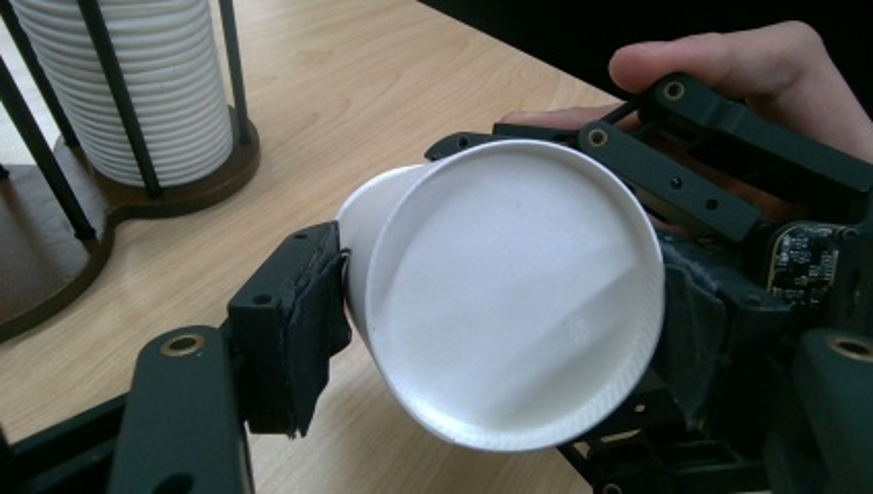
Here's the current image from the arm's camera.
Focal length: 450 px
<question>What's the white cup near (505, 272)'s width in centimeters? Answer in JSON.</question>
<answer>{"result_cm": 5.8}</answer>
